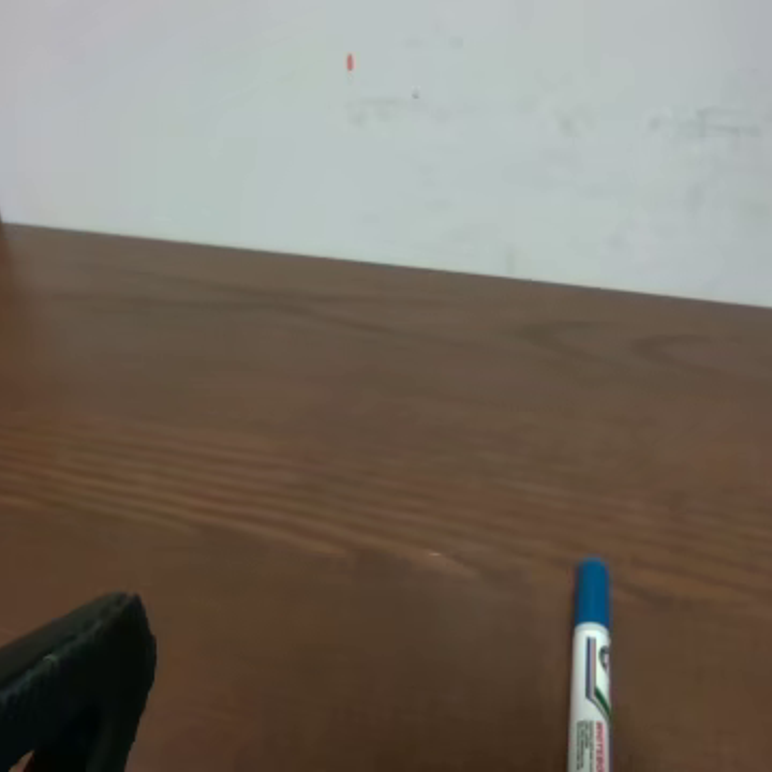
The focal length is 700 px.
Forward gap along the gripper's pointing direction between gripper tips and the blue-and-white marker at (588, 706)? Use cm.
10.5cm.
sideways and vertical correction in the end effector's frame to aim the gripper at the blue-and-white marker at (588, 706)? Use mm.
44mm right, 142mm down.
